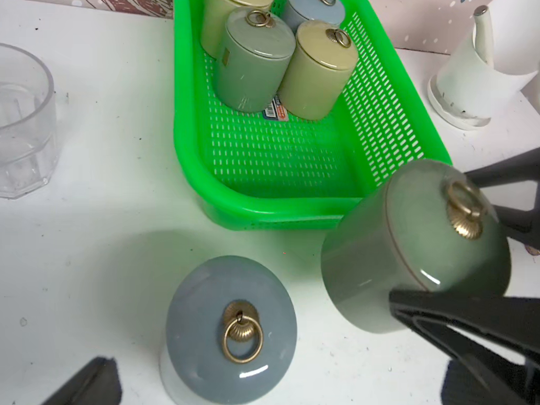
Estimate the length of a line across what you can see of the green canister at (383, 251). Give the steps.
Physical size ≈ 10.5 cm
Endpoints: (321, 273), (496, 214)
Size in the image = √((496 − 321)² + (273 − 214)²) = 185 px
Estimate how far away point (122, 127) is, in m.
0.363
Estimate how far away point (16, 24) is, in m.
0.393
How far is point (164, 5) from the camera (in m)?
0.513
